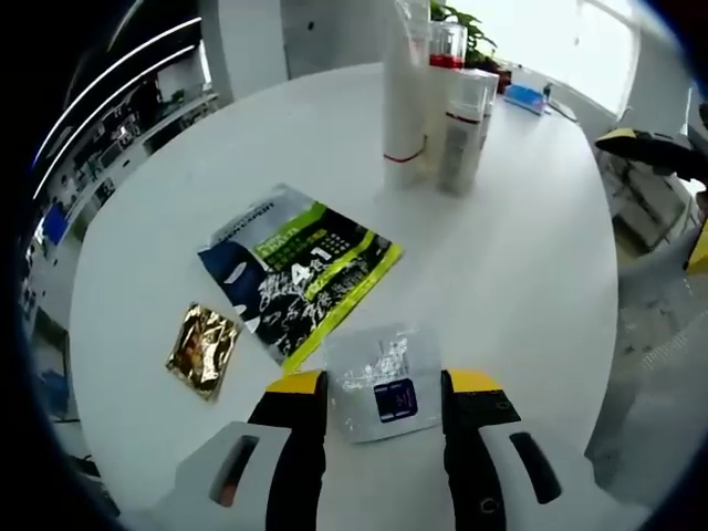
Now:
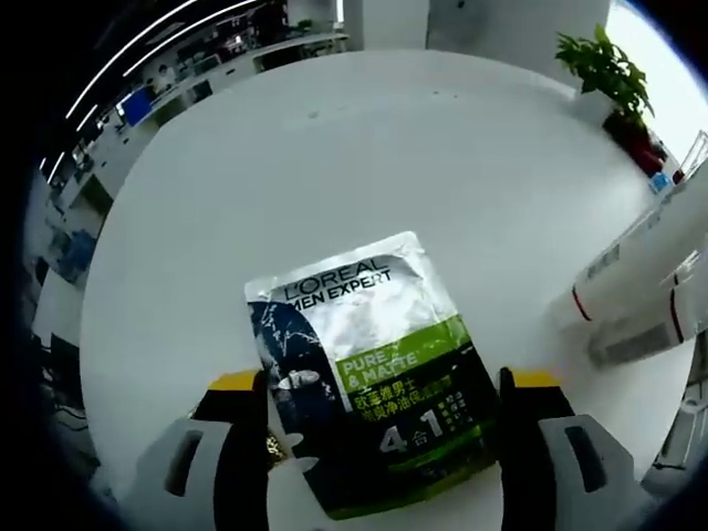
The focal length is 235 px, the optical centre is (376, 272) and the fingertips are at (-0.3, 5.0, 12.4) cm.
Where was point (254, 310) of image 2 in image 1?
[202, 255]
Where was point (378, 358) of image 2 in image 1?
[276, 238]
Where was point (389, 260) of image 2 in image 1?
[271, 200]
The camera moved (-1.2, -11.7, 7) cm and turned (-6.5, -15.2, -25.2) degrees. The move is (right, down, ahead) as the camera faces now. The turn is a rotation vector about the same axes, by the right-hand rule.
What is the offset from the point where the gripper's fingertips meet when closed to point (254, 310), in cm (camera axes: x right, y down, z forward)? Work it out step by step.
In image 1: (202, 255)
Lens distortion: too large to triangulate
Depth by eye ≈ 13.0 cm
Right of the camera ≈ -7.6 cm
Down from the camera ≈ 2.3 cm
From the fingertips = (right, down, depth) - fingertips = (-7.6, 2.3, 13.0) - (-0.3, 5.0, 12.4) = (-7.3, -2.7, 0.6) cm
Between the fingers? no
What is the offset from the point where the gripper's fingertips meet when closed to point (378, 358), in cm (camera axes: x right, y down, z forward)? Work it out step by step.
In image 1: (276, 238)
Lens distortion: small
Corrected for the turn = (276, 238) rotated by (6.5, 15.2, 25.2) degrees = (368, 189)
Disparity in y = 189 - 358 = -169 px
Pixels from centre = 189 - 272 = -83 px
Depth = (focal length × move down - pixels from centre × move ahead) / disparity = (235 × (-11.7) - (-83) × 7) / (-169) = (-2749.5 - (-581)) / (-169) = -2168.5 / (-169) = 12.8 cm
Right of the camera ≈ 0.1 cm
Down from the camera ≈ 4.9 cm
From the fingertips = (right, down, depth) - fingertips = (0.1, 4.9, 12.8) - (-0.3, 5.0, 12.4) = (0.4, -0.1, 0.4) cm
Between the fingers? yes
